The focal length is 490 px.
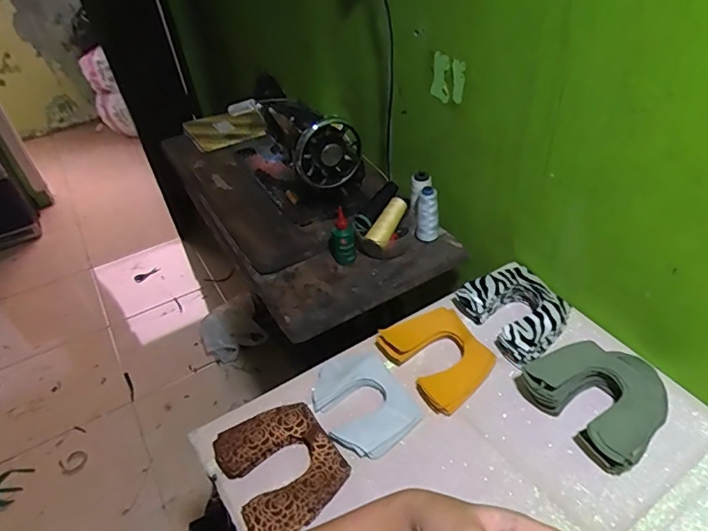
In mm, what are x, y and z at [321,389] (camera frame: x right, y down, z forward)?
(-46, 179, 715)

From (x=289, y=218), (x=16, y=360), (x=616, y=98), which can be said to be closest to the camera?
(x=616, y=98)

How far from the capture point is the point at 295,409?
2.278 ft

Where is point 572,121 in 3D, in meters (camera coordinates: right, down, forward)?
(0.318, -0.210, 0.688)

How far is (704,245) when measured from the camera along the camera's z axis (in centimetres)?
57.5

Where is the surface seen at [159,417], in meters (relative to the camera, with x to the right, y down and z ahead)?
(-0.620, 0.489, 1.644)

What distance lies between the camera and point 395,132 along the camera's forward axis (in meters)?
1.109

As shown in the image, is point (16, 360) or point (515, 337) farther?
point (16, 360)

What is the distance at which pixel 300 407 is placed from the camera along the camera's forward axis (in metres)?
0.695

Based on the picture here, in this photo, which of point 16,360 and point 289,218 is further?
point 16,360

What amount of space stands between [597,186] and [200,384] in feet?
4.839

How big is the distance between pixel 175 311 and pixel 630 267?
1.759 metres

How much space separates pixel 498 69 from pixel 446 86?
0.130 meters

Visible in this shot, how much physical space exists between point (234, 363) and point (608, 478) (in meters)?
1.381

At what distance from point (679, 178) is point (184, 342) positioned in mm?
1676

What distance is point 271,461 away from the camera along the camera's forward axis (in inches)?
26.46

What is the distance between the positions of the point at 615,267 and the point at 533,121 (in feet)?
0.850

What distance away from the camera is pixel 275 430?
26.57 inches

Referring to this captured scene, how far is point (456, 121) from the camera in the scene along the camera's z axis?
0.937m

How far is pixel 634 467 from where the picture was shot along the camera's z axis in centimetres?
59.6

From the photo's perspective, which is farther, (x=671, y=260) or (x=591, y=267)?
(x=591, y=267)

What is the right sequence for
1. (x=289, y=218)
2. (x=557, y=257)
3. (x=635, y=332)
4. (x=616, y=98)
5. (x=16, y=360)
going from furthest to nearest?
(x=16, y=360) → (x=289, y=218) → (x=557, y=257) → (x=635, y=332) → (x=616, y=98)

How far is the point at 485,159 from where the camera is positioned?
2.957 feet
